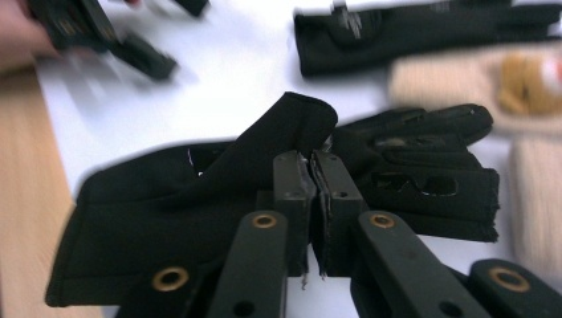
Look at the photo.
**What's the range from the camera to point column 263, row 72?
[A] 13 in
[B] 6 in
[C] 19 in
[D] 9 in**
[D]

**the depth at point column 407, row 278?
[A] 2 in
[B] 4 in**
[A]

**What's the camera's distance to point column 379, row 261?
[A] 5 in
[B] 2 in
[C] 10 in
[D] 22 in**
[B]

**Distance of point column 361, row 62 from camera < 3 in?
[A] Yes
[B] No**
[B]

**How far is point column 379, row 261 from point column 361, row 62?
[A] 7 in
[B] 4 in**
[A]

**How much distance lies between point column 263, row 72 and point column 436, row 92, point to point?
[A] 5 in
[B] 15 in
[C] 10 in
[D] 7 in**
[A]

